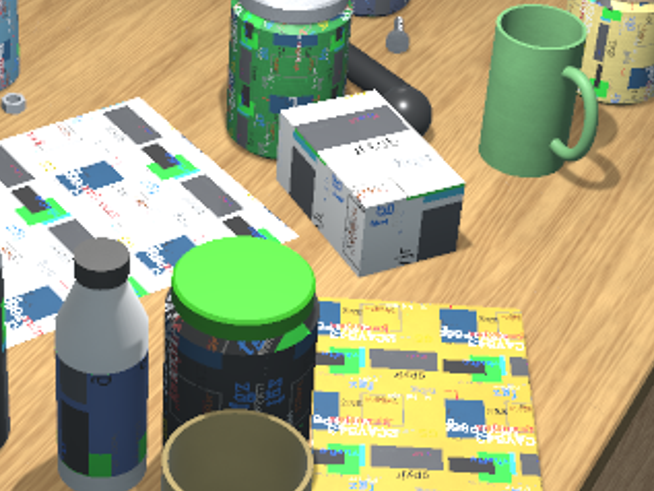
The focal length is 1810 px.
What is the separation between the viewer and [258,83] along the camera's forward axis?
50.85 inches

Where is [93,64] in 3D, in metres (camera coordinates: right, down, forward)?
(-0.183, -0.142, 1.423)

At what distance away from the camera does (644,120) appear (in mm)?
1413

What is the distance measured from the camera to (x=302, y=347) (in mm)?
987

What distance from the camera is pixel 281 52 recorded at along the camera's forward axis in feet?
4.170

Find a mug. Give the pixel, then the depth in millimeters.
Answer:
(535, 91), 1293 millimeters

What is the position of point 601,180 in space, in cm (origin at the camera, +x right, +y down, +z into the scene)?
(20.5, -4.8, 134.1)

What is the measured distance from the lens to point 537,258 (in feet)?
4.123

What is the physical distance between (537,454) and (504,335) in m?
0.110

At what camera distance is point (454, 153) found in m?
1.356

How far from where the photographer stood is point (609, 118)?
141.2cm

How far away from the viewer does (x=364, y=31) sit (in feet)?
4.903

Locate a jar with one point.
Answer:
(240,333)
